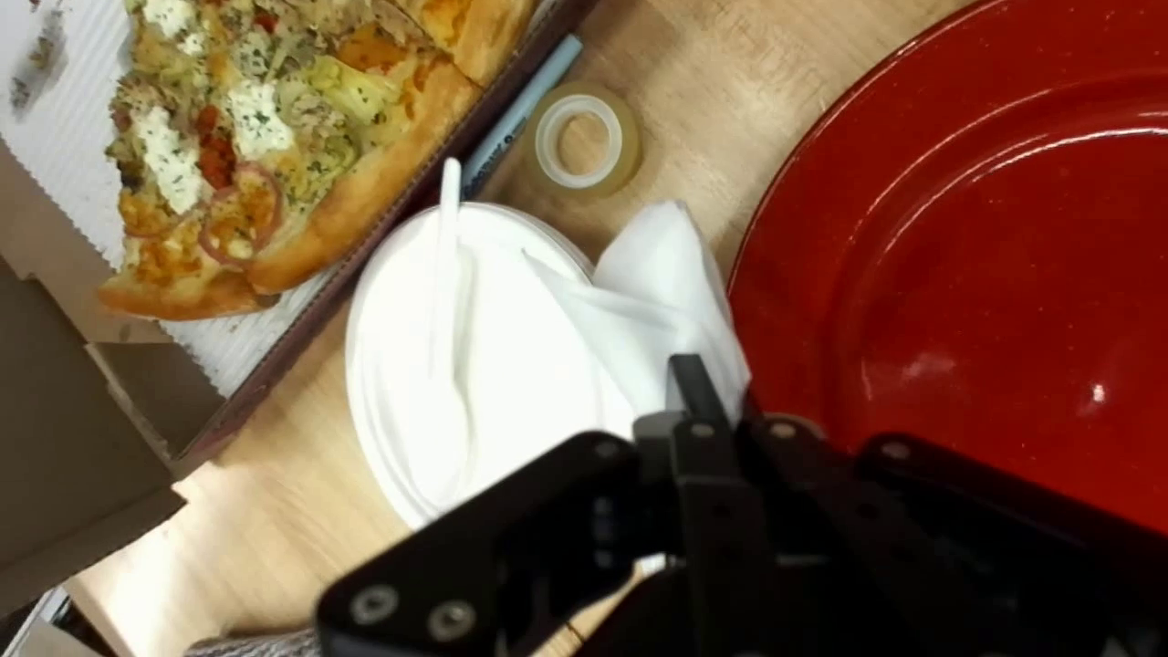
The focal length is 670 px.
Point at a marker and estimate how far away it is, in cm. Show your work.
Pixel: (484, 158)
Edges: (461, 189), (574, 36)
Size in pixels = √((574 − 461)² + (189 − 36)²) = 190 px
Physical size ≈ 7.8 cm
Depth = focal length × physical size ÷ size in pixels = 670 × 7.8 ÷ 190 = 27.5 cm
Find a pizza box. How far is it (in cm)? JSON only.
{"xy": [91, 468], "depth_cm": 31.7}
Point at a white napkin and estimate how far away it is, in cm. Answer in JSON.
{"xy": [651, 311], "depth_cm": 17.8}
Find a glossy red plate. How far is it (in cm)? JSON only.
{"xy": [951, 279], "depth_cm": 24.1}
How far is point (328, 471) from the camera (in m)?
0.348
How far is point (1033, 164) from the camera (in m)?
0.226
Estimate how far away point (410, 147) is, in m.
0.274
